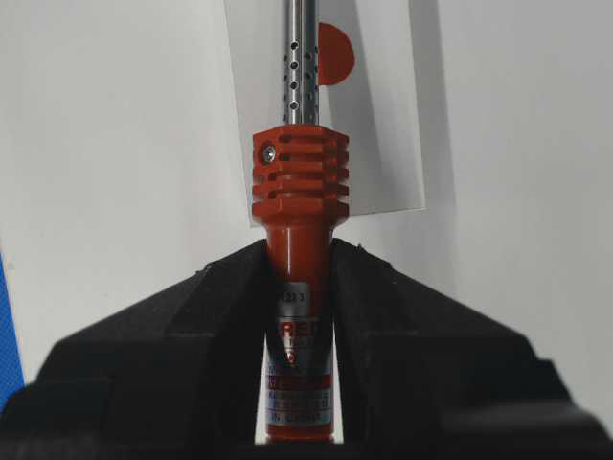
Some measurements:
Prompt: Between the soldering iron at x=299, y=196 and pixel x=382, y=408, what's the distance?
Response: 0.082 m

Prompt: Tell me the distance from the viewpoint to the soldering iron at x=299, y=196.
Response: 0.147 m

Prompt: Does pixel x=382, y=408 fall at a range of less than 0.14 m from the camera? Reply YES or NO.
Response: YES

Prompt: At what distance from the camera does pixel x=196, y=184 appear?
Response: 0.208 m

